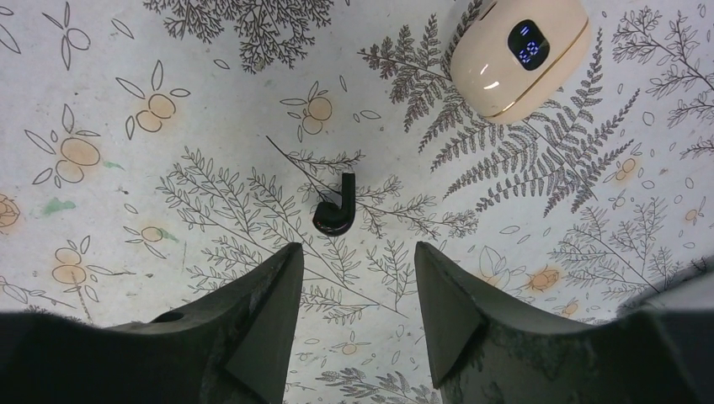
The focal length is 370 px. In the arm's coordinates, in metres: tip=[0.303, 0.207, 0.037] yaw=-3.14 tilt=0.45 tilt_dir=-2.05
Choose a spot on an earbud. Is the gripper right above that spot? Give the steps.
Earbud: at (333, 218)
Going straight down, the gripper lands at: (347, 220)
Gap right in the image ≈ -0.006 m
Gap up in the image ≈ 0.001 m
Image right, in the arm's axes = (cos(yaw), sin(yaw)) = (cos(-3.14), sin(-3.14)) = (-1.000, -0.002)
Image up, in the arm's axes = (-sin(yaw), cos(yaw)) = (0.002, -1.000)
Move = gap right × image right + gap up × image up = -0.006 × (-1.000, -0.002) + 0.001 × (0.002, -1.000) = (0.006, -0.001) m
New position = tip + move = (0.303, 0.207) + (0.006, -0.001) = (0.309, 0.206) m
Distance to move = √(0.006² + (-0.001)²) = 0.006 m
Lined up (within 0.02 m)? 0.006 < 0.02, so yes
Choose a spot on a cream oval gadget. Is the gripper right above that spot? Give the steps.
Cream oval gadget: at (521, 48)
Going straight down, the gripper lands at: (347, 220)
Gap right in the image ≈ 0.065 m
Gap up in the image ≈ 0.075 m
Image right, in the arm's axes = (cos(yaw), sin(yaw)) = (cos(-3.14), sin(-3.14)) = (-1.000, -0.002)
Image up, in the arm's axes = (-sin(yaw), cos(yaw)) = (0.002, -1.000)
Move = gap right × image right + gap up × image up = 0.065 × (-1.000, -0.002) + 0.075 × (0.002, -1.000) = (-0.065, -0.075) m
New position = tip + move = (0.303, 0.207) + (-0.065, -0.075) = (0.238, 0.132) m
Distance to move = √((-0.065)² + (-0.075)²) = 0.099 m
Lined up (within 0.02 m)? 0.099 ≥ 0.02, so no
